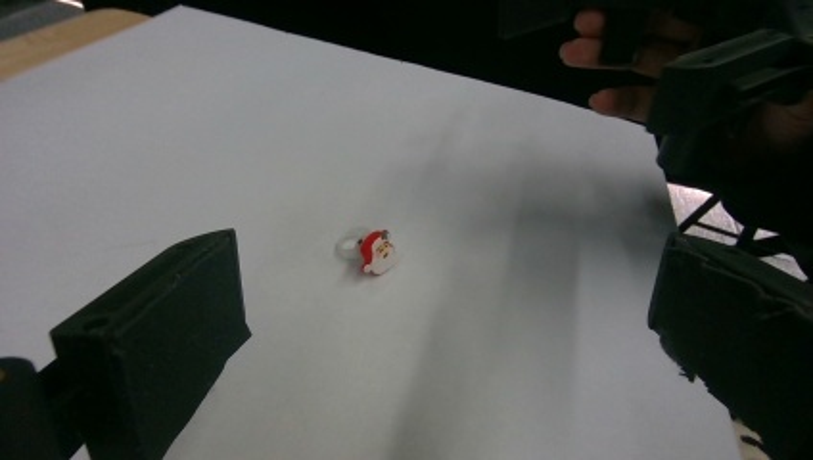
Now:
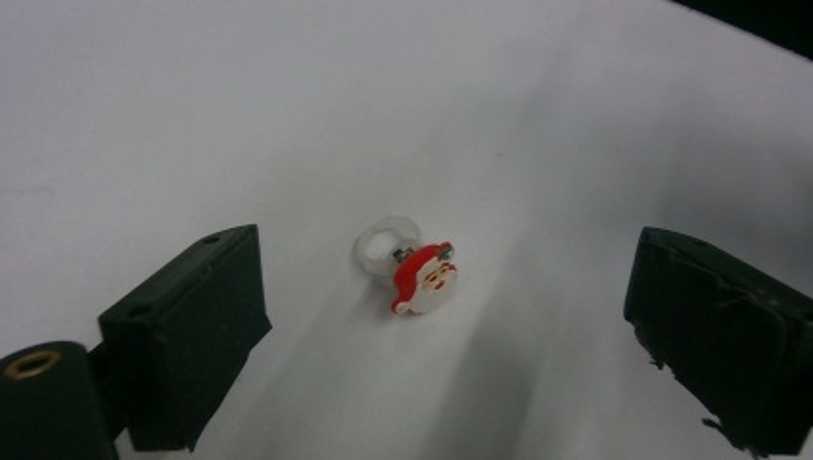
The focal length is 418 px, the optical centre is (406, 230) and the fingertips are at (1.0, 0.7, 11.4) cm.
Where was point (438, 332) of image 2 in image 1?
[390, 284]
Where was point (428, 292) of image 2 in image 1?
[380, 259]
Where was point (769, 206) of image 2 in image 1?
[582, 204]
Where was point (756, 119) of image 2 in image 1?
[571, 156]
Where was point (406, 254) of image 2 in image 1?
[363, 238]
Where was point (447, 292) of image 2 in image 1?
[391, 261]
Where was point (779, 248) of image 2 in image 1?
[589, 225]
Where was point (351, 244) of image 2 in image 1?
[333, 246]
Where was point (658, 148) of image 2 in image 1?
[511, 180]
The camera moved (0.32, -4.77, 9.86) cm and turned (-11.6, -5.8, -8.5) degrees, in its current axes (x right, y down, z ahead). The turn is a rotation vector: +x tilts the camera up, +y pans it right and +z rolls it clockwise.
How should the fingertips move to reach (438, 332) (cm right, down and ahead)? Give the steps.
In image 1: (390, 284)
Lens distortion: small
Corrected for the turn = (390, 284) rotated by (11.6, 5.8, 8.5) degrees = (431, 199)
Parallax in y = 199 - 332 = -133 px
Pixels from centre = 199 - 230 = -31 px
Depth = (focal length × move down - pixels from centre × move ahead) / parallax = (418 × (-4.77) - (-31) × 9.86) / (-133) = (-1993.86 - (-305.66)) / (-133) = -1688.2 / (-133) = 12.7 cm
Right of the camera = (x - centre x) × depth / focal length = (438 - 406) × 12.7 / 418 = 1.0 cm
Down from the camera = (y - centre y) × depth / focal length = (332 - 230) × 12.7 / 418 = 3.1 cm
Offset = (right, down, depth) - fingertips = (1.0, 3.1, 12.7) - (1.0, 0.7, 11.4) = (0.0, 2.4, 1.3) cm
Between the fingers? no
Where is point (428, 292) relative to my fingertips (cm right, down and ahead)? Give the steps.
In image 1: (380, 259)
Lens distortion: small
Corrected for the turn = (380, 259) rotated by (11.6, 5.8, 8.5) degrees = (425, 173)
Parallax in y = 173 - 292 = -119 px
Pixels from centre = 173 - 230 = -57 px
Depth = (focal length × move down - pixels from centre × move ahead) / parallax = (418 × (-4.77) - (-57) × 9.86) / (-119) = (-1993.86 - (-562.02)) / (-119) = -1431.84 / (-119) = 12.0 cm
Right of the camera = (x - centre x) × depth / focal length = (428 - 406) × 12.0 / 418 = 0.6 cm
Down from the camera = (y - centre y) × depth / focal length = (292 - 230) × 12.0 / 418 = 1.8 cm
Offset = (right, down, depth) - fingertips = (0.6, 1.8, 12.0) - (1.0, 0.7, 11.4) = (-0.4, 1.1, 0.6) cm
Between the fingers? maybe
